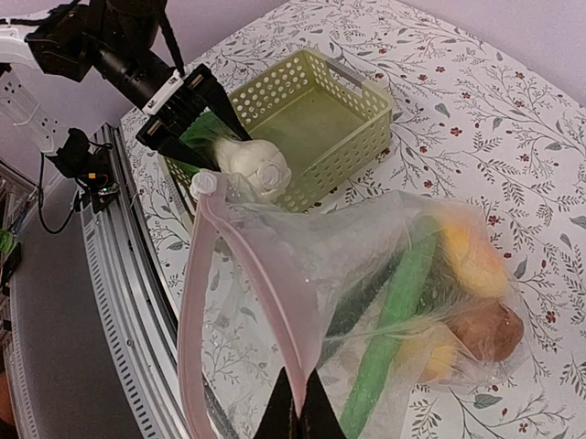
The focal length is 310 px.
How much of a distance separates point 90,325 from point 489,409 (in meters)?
0.607

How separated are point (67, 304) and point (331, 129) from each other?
59.5 centimetres

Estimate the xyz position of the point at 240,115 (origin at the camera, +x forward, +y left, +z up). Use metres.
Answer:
(0.475, 0.086, 0.162)

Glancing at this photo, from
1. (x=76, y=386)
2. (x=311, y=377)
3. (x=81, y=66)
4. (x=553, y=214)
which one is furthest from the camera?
(x=76, y=386)

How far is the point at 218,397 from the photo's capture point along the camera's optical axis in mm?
339

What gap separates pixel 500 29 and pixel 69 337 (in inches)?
38.74

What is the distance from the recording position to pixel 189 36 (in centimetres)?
69.5

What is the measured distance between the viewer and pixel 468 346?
0.238 m

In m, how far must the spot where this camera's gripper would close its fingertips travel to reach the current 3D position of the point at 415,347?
0.198

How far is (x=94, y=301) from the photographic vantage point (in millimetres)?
469

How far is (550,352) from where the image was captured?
0.241 meters

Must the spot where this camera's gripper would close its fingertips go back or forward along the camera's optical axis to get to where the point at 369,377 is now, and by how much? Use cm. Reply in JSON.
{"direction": "forward", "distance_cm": 14.5}

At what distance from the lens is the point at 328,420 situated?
6.3 cm

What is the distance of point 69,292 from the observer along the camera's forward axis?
50.3 centimetres

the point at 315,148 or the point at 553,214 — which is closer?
the point at 553,214

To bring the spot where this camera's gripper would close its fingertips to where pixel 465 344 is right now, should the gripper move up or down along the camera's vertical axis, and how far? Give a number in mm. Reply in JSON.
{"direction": "down", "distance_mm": 63}

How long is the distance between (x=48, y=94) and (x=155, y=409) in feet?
2.482

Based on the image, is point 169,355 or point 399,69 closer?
point 169,355

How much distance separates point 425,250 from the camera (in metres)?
0.273

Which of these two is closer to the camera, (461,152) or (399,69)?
(461,152)

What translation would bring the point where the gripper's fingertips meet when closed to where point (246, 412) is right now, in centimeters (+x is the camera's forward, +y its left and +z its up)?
(22.8, 5.8, -18.0)

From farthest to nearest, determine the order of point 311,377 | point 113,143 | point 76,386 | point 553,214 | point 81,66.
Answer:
point 113,143
point 76,386
point 553,214
point 81,66
point 311,377

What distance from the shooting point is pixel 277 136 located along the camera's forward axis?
48.4cm

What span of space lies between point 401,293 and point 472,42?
0.506 meters

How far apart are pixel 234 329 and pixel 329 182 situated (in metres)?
0.221

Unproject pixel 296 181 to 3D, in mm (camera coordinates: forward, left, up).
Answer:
(347, -2, 40)

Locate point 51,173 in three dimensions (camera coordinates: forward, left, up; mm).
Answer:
(703, 696, 127)
